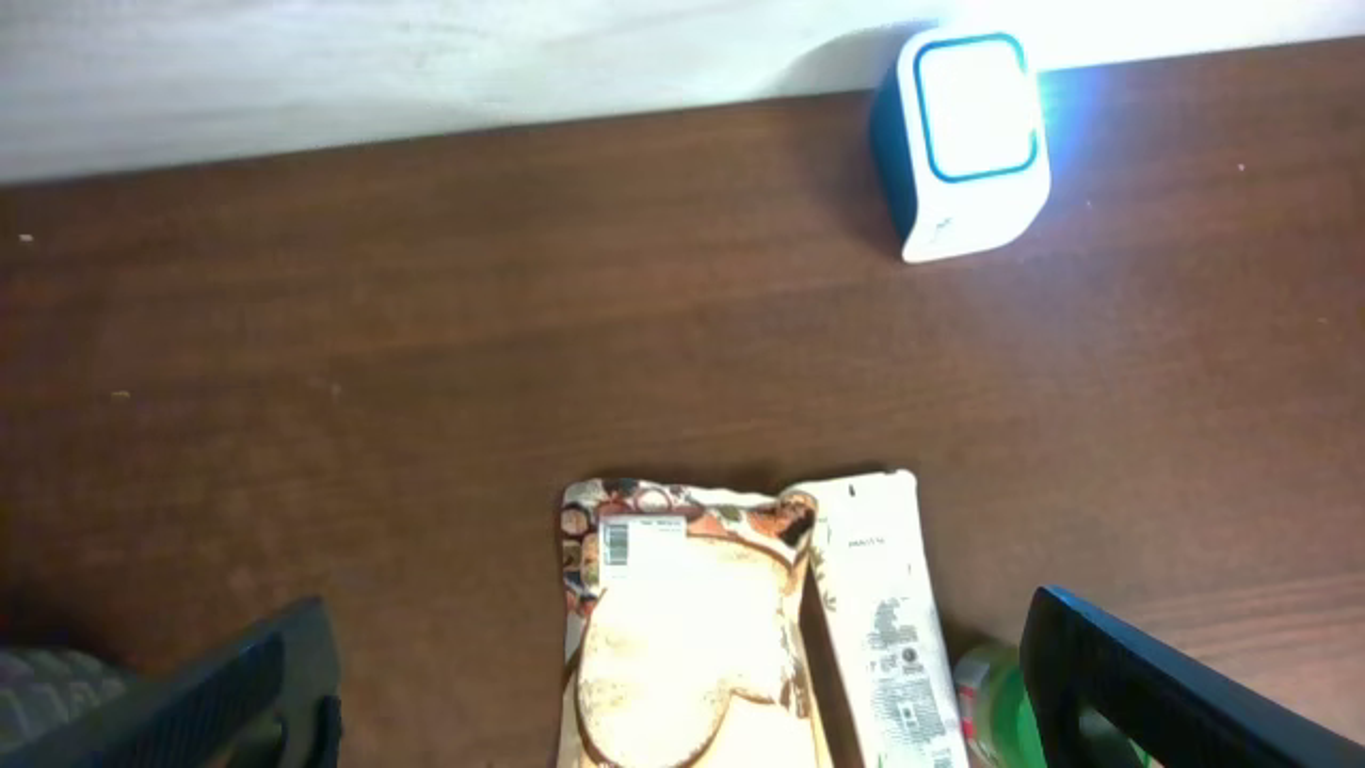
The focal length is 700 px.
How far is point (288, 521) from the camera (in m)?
0.402
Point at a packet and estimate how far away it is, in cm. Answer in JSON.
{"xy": [685, 555], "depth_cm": 38.8}
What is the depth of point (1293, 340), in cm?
48.2
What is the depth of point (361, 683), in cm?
38.2
